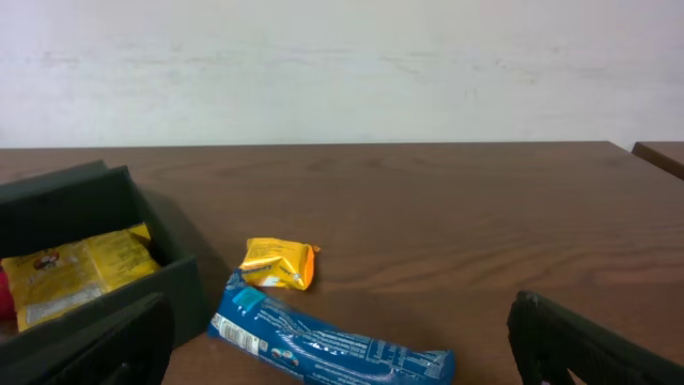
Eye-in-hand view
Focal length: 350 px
In the approach direction, what's the distance between the fingertips and the blue packet at [326, 356] (centimeters)? A rough figure will do.
9
Is the gripper to the left of the dark box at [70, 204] in the image? Yes or no?
No.
Aligning with the blue packet at [326, 356]. Lateral correction? Vertical correction (centimeters)? A rough figure will do. Positive means right and down.
(-1, 12)
In the direction the gripper is pointing, how far off is the dark box (centimeters)? A rough figure will do.
22
Left or right: which way must the jaws travel to line up with the yellow packet at [276, 266]?
left
